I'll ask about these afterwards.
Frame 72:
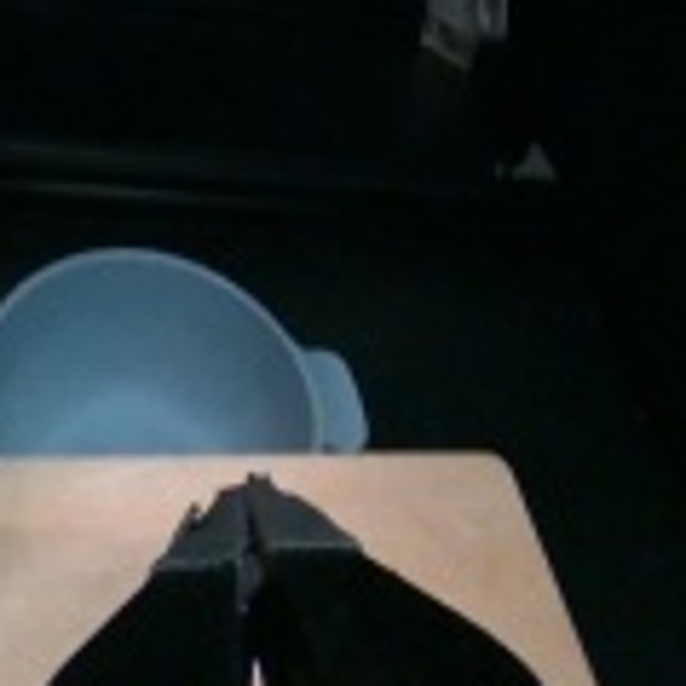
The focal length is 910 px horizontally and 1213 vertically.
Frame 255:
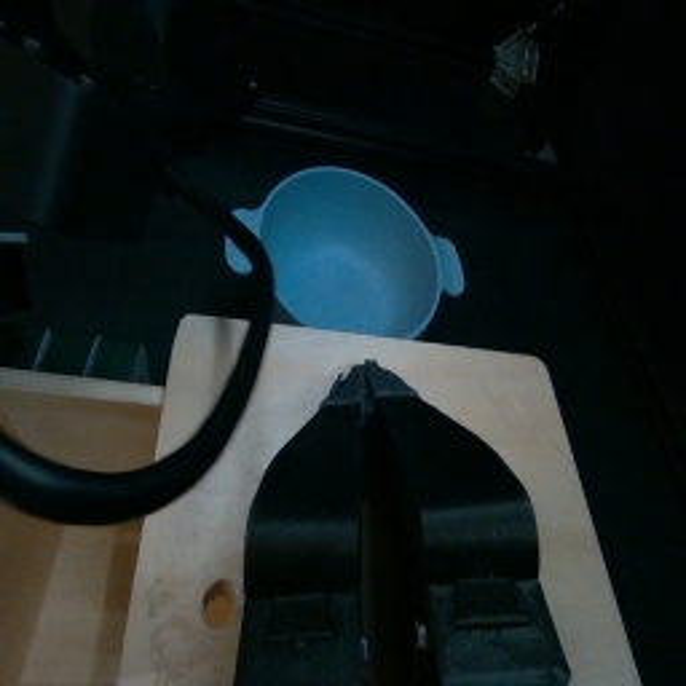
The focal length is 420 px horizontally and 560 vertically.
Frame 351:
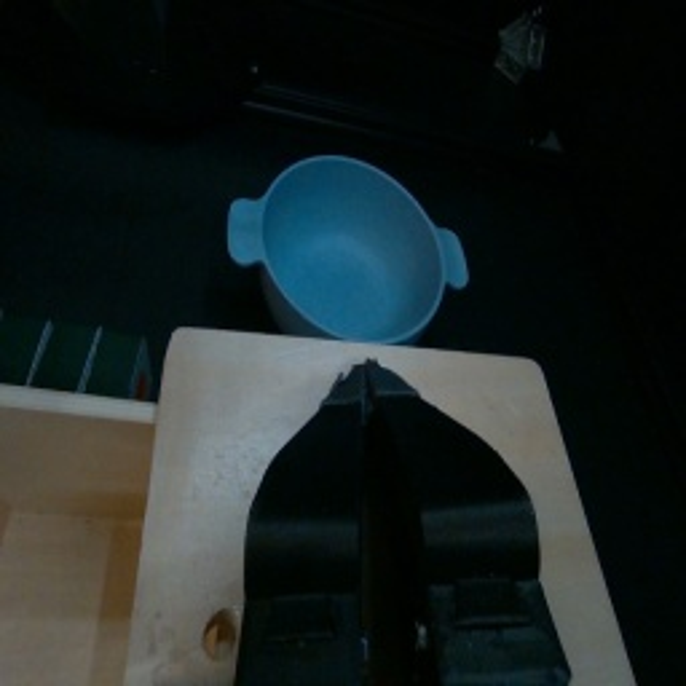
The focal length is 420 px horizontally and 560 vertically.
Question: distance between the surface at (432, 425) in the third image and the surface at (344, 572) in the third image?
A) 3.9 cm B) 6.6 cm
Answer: A)

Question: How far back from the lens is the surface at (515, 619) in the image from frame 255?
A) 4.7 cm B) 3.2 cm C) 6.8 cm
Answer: C)

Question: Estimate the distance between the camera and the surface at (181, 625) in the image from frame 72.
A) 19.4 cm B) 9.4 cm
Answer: B)

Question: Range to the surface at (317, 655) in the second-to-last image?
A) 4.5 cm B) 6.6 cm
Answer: B)

